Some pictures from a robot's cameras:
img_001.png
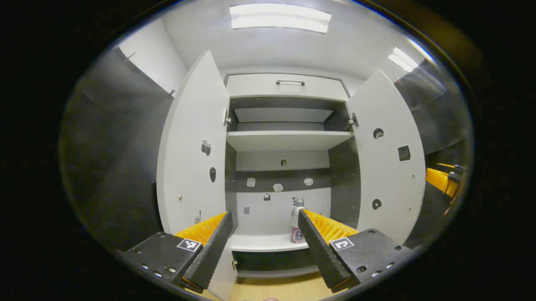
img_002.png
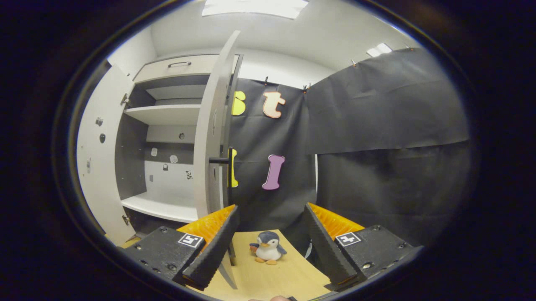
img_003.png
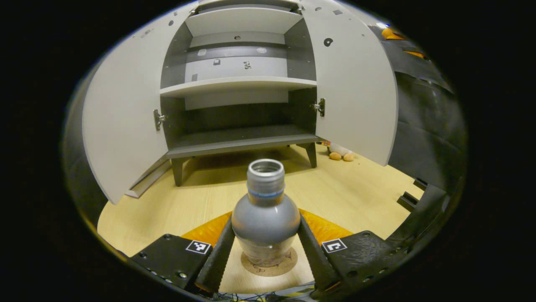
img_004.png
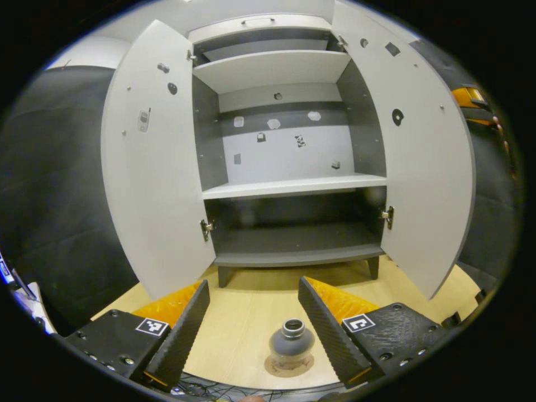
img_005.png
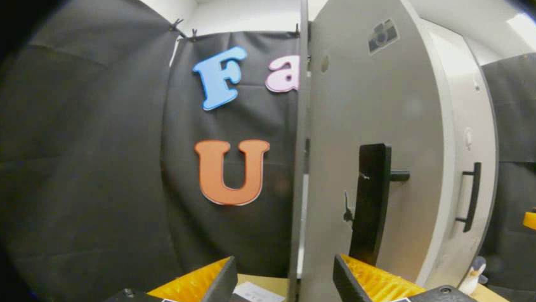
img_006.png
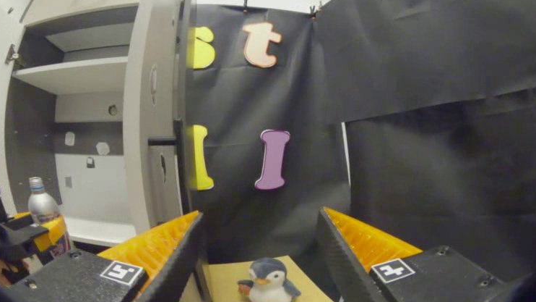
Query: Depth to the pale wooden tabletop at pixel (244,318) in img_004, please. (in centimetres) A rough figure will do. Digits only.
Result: 36
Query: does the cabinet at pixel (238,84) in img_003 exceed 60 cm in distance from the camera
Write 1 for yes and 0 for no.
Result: 0
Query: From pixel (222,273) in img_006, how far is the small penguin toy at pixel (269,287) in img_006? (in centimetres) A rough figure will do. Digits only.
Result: 30
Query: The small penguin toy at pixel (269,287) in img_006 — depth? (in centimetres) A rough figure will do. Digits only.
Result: 53
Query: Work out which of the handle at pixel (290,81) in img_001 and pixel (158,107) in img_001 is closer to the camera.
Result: handle at pixel (290,81) in img_001
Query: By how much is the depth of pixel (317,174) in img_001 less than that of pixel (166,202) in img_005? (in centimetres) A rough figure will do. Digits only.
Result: 24
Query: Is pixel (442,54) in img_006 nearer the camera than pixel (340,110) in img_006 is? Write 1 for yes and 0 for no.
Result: 1
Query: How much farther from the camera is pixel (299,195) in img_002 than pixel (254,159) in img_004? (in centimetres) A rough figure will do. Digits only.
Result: 39
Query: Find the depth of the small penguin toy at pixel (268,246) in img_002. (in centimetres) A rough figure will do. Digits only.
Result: 46
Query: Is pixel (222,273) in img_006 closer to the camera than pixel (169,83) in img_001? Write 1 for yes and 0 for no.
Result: 1
